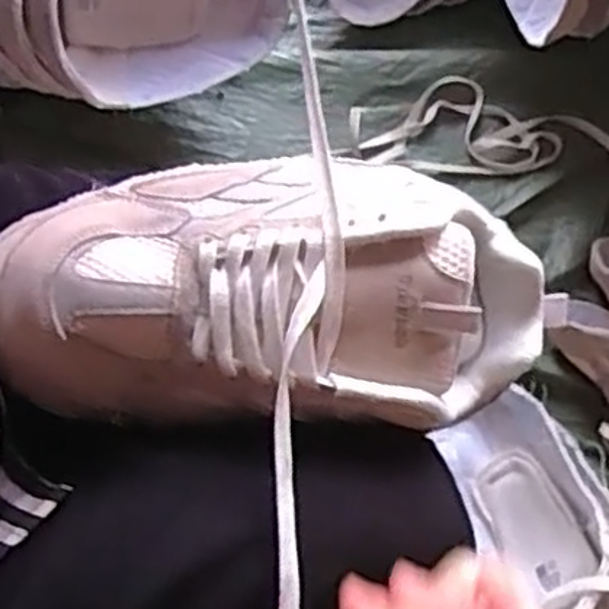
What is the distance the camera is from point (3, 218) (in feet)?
1.445

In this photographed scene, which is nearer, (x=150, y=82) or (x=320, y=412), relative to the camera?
(x=320, y=412)

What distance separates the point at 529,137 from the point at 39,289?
665mm

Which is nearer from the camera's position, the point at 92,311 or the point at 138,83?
the point at 92,311

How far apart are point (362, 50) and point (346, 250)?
0.592 meters

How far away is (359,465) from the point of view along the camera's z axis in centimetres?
40.4

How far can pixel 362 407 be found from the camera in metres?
0.405

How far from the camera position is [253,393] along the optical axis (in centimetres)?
40.7

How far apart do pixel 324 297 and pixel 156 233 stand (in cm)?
8.4

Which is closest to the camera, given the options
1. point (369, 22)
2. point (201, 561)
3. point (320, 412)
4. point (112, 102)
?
point (201, 561)

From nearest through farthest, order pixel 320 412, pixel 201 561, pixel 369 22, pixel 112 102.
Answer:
pixel 201 561 < pixel 320 412 < pixel 112 102 < pixel 369 22

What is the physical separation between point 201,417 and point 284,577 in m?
0.087

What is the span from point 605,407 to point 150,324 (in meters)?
0.563

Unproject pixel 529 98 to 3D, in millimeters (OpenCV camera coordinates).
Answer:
(226, -208, 944)

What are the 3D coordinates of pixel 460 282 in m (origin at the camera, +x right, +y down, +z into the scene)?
(0.064, -0.009, 0.390)

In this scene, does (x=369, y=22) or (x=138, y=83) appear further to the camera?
(x=369, y=22)

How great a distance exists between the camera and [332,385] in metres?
0.392

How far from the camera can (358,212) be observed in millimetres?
401

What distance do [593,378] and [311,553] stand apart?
52.7cm

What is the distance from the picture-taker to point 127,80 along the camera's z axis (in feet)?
2.661

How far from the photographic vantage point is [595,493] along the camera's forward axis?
731mm

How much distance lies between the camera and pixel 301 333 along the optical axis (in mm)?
389

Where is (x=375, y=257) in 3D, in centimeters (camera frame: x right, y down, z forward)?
(3.0, -2.0, 39.2)
